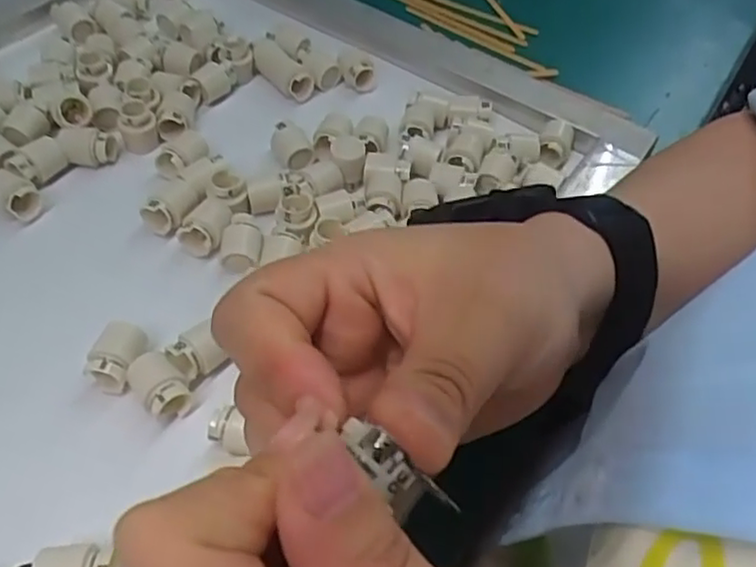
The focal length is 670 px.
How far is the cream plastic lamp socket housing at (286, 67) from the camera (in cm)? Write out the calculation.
Edges: (252, 44), (311, 95)
Actual span ≈ 5.1 cm
Apparent span = √((311 - 252)² + (95 - 44)²) = 78 px
Distance from the camera = focal length × actual span / apparent span = 670 × 5.1 / 78 = 43.8 cm
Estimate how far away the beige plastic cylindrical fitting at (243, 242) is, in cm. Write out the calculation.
Edges: (241, 212), (241, 273)
Actual span ≈ 3.1 cm
Apparent span = 273 - 212 = 61 px
Distance from the camera = focal length × actual span / apparent span = 670 × 3.1 / 61 = 34.0 cm
